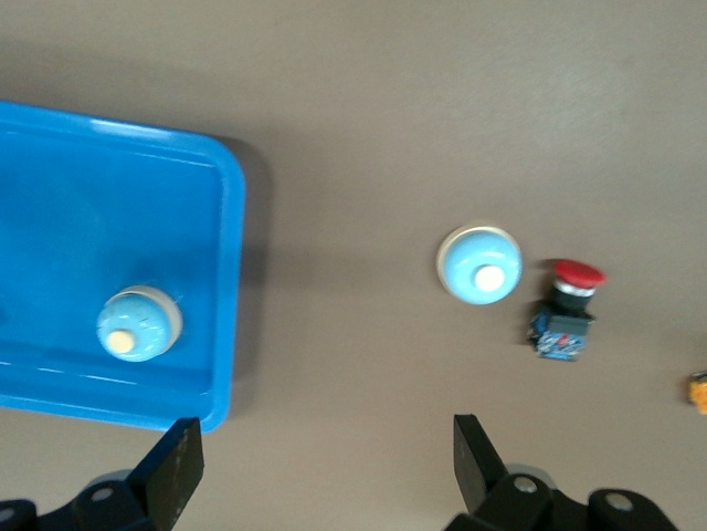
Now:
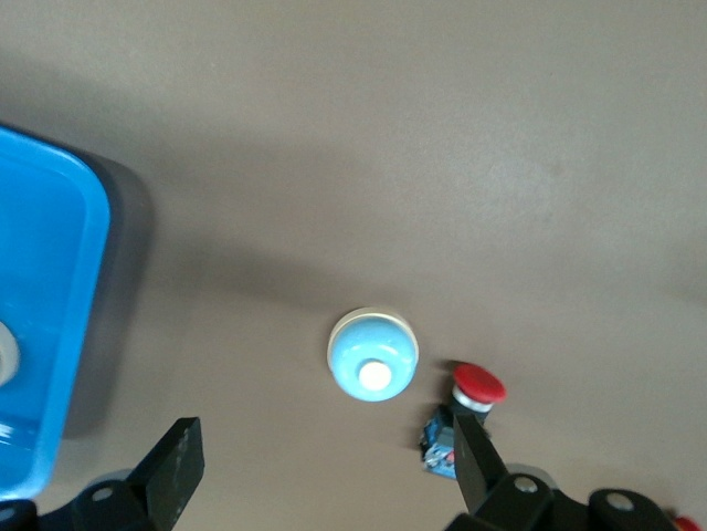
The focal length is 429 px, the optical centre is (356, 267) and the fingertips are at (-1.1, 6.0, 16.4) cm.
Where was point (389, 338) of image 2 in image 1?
[495, 245]
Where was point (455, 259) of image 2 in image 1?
[541, 166]
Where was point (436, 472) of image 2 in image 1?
[550, 357]
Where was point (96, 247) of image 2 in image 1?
[238, 210]
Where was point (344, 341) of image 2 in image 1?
[455, 255]
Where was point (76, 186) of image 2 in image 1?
[215, 161]
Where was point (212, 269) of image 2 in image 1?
[328, 218]
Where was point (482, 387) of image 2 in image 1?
[582, 277]
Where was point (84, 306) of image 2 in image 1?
[234, 265]
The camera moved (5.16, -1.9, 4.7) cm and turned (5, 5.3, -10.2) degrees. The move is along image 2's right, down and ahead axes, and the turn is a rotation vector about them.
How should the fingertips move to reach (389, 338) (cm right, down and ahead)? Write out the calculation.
Same point in image 1: (495, 245)
Lens distortion: small
Without the rotation = (495, 245) rotated by (-5, -5.3, 10.2) degrees = (451, 303)
Shift in x = 451 - 389 = 62 px
Pixels from centre = 451 - 356 = 95 px
Depth = (focal length * move right - pixels from centre * move ahead) / shift = (429 * 5.16 - 95 * 4.7) / 62 = (2213.64 - 446.5) / 62 = 1767.14 / 62 = 28.5 cm
Right of the camera = (x - centre x) * depth / focal length = (389 - 356) * 28.5 / 429 = 2.2 cm
Down from the camera = (y - centre y) * depth / focal length = (338 - 267) * 28.5 / 429 = 4.7 cm
Offset = (right, down, depth) - fingertips = (2.2, 4.7, 28.5) - (-1.1, 6.0, 16.4) = (3.3, -1.3, 12.1) cm
If I closed now, would that point be between the fingertips? no
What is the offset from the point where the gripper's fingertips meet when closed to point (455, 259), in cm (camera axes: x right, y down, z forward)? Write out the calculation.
Same point in image 1: (541, 166)
Lens distortion: small
Without the rotation = (541, 166) rotated by (-5, -5.3, 10.2) degrees = (505, 237)
Shift in x = 505 - 455 = 50 px
Pixels from centre = 505 - 356 = 149 px
Depth = (focal length * move right - pixels from centre * move ahead) / shift = (429 * 5.16 - 149 * 4.7) / 50 = (2213.64 - 700.3) / 50 = 1513.34 / 50 = 30.3 cm
Right of the camera = (x - centre x) * depth / focal length = (455 - 356) * 30.3 / 429 = 7.0 cm
Down from the camera = (y - centre y) * depth / focal length = (259 - 267) * 30.3 / 429 = -0.6 cm
Offset = (right, down, depth) - fingertips = (7.0, -0.6, 30.3) - (-1.1, 6.0, 16.4) = (8.1, -6.6, 13.9) cm
If I closed now, would that point be between the fingertips? no
